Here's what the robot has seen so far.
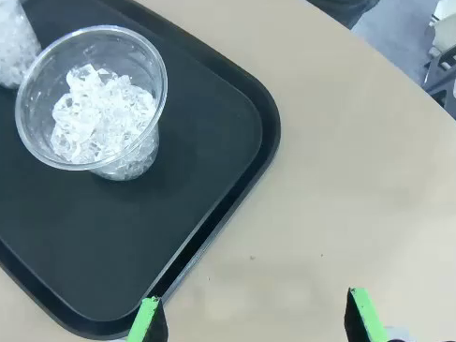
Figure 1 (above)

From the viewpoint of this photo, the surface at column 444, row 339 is 24.5 centimetres away.
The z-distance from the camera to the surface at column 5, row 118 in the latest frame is 29.1 centimetres.
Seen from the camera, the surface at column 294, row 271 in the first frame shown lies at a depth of 25.9 centimetres.
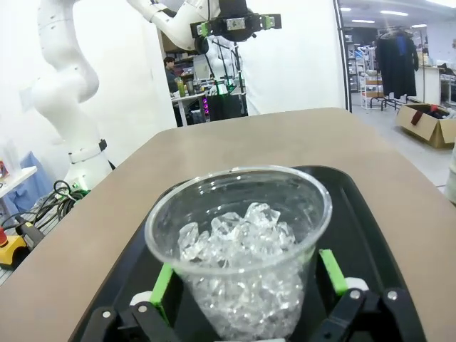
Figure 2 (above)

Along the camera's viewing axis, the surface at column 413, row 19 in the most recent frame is 359.5 centimetres out.
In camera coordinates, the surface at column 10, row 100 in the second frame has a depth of 175.2 centimetres.
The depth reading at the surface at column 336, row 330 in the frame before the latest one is 24.7 centimetres.
